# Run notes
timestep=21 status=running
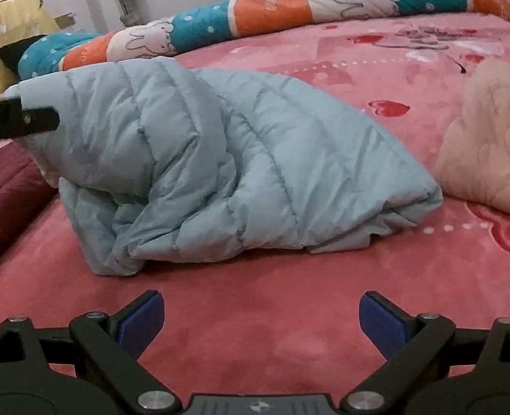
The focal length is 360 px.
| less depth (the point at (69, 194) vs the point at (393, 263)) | The point at (393, 263) |
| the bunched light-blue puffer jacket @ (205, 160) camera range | 25.3 centimetres |
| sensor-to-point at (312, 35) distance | 81.4 centimetres |
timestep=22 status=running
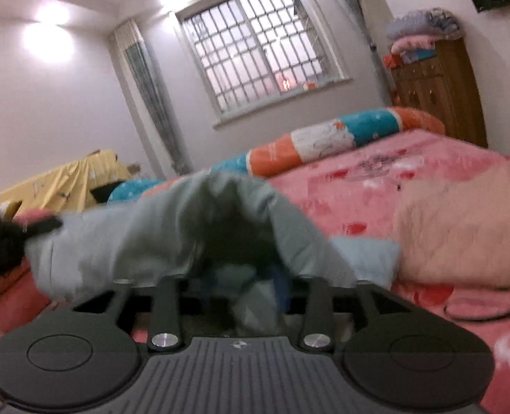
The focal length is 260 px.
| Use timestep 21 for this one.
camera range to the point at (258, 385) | 18.7 centimetres |
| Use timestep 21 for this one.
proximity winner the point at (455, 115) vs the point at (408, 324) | The point at (408, 324) |
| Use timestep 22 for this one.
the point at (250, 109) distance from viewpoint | 242.1 centimetres |
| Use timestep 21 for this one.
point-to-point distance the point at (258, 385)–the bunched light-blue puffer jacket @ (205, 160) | 15.4 centimetres |
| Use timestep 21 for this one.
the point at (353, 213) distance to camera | 24.0 centimetres |
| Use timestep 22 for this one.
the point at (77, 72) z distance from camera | 174.7 centimetres |
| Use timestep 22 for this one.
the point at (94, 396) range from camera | 3.4 centimetres |
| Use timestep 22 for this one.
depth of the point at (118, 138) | 222.1 centimetres |
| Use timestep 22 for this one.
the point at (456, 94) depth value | 116.9 centimetres |
